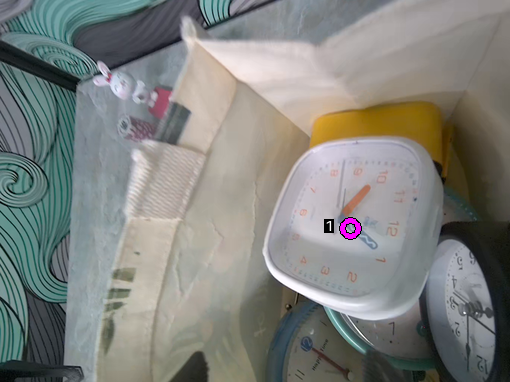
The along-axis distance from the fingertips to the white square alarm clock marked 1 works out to 6.6 centimetres.
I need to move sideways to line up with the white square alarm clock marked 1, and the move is 3.9 centimetres right.
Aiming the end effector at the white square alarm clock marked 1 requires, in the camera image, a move up.
